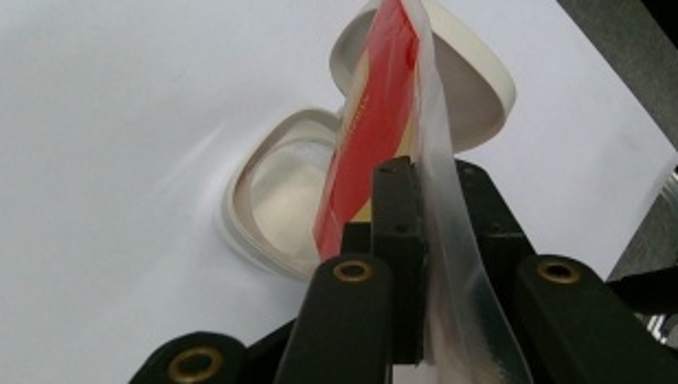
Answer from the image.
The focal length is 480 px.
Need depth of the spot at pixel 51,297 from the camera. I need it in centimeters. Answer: 27.8 cm
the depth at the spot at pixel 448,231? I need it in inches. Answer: 3.3 in
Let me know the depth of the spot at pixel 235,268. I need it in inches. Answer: 12.1 in
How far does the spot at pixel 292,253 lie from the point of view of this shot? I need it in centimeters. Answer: 32.0 cm
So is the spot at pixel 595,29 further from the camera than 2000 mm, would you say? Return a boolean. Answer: False
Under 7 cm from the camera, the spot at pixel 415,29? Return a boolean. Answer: False
